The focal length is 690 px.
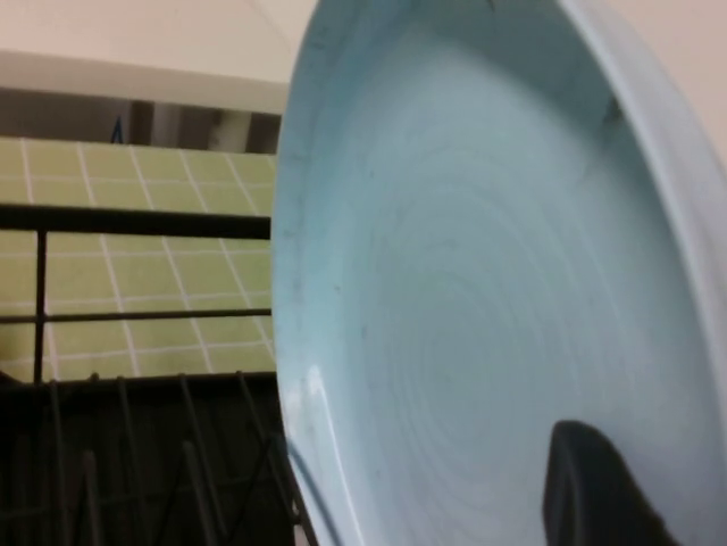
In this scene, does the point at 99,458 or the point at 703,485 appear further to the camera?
the point at 99,458

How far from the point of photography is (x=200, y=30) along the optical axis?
0.731m

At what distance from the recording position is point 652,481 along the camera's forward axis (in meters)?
0.114

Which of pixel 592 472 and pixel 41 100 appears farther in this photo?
pixel 41 100

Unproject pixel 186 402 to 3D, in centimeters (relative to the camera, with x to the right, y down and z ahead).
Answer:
(-8.5, 5.6, 33.7)

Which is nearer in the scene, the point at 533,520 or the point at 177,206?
the point at 533,520

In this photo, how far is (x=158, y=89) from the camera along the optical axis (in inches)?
25.02

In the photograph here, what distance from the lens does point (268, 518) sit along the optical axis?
1.002ft

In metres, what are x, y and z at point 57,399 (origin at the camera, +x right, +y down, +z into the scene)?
(-0.137, 0.050, 0.313)

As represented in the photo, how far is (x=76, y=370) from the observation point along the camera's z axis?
367mm

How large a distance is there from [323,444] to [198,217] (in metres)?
0.113

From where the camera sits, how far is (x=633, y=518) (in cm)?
8.6

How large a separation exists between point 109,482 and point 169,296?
16.3 cm

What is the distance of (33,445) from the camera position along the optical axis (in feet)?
0.976

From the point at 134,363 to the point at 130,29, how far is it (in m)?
0.429

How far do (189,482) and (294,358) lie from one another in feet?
0.339

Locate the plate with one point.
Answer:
[454,284]

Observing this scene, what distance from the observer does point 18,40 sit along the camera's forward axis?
58.7 cm
